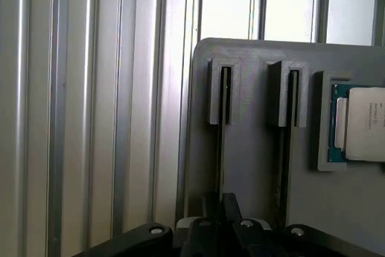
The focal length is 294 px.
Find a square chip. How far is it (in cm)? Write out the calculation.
Pixel: (378, 124)
Endpoints: (372, 161), (376, 87)
Span in the image = sqrt((376 - 372)^2 + (161 - 87)^2) = 74 px
Real span: about 4.2 cm
Distance = focal length * real span / span in the image = 294 * 4.2 / 74 = 16.7 cm
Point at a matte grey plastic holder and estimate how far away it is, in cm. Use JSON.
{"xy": [375, 219], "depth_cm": 18.1}
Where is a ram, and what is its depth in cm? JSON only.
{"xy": [219, 152], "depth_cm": 16.7}
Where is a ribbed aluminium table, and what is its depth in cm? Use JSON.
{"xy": [70, 123], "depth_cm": 17.8}
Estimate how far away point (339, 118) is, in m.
0.17
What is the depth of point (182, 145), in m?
0.18
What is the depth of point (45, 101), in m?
0.18
